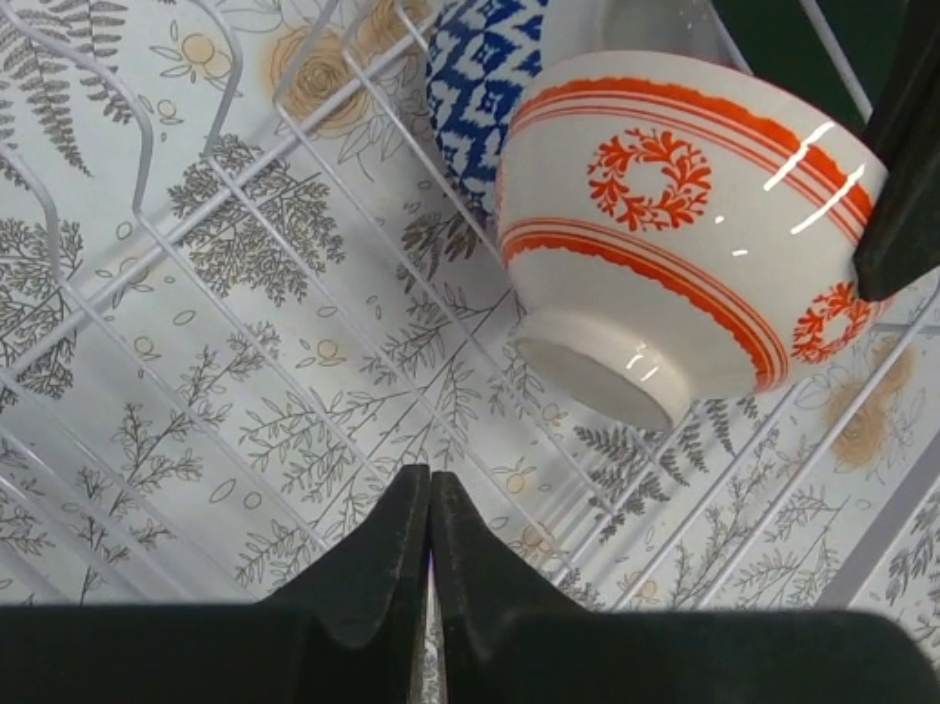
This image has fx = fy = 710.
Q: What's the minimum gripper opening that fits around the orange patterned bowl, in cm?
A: 8.2
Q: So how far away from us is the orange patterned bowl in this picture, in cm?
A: 15.1
